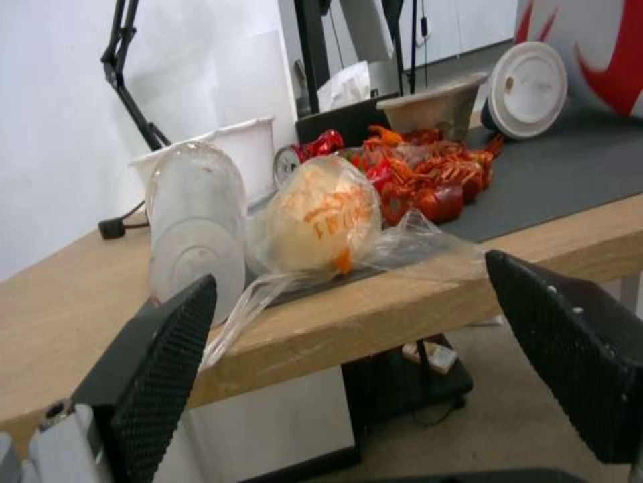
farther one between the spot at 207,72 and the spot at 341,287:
spot at 207,72
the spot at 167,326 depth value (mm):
88
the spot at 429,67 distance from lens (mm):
2707
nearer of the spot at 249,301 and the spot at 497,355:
spot at 249,301
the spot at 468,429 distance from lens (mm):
1028
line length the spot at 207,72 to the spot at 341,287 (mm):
686
